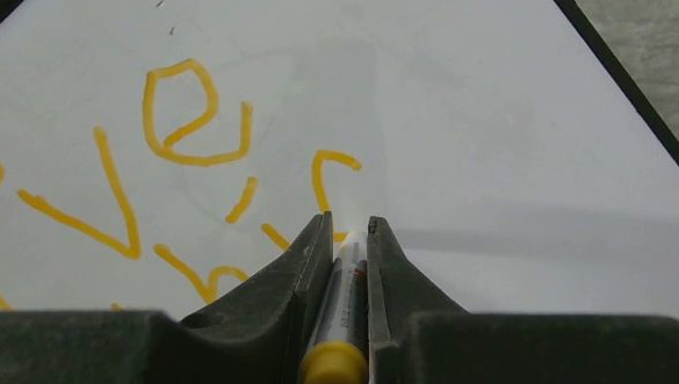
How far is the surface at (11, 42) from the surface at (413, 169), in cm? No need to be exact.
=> 15 cm
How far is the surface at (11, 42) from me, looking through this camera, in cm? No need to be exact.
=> 18 cm
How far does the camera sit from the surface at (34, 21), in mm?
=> 179 mm
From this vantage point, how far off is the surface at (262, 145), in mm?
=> 187 mm
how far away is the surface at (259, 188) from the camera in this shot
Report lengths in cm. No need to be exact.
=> 19 cm
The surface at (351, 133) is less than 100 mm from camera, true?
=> No
